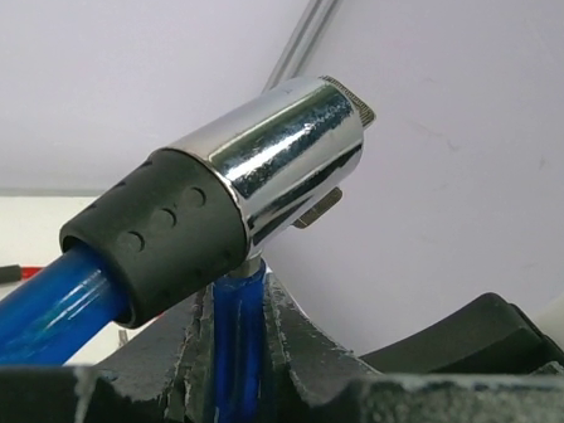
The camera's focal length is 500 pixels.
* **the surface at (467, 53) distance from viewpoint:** 23 inches
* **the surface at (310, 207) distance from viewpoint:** 4 inches
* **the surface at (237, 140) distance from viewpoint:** 3 inches
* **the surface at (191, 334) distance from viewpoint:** 4 inches
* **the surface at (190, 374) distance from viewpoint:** 3 inches
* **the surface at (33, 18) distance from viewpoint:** 20 inches
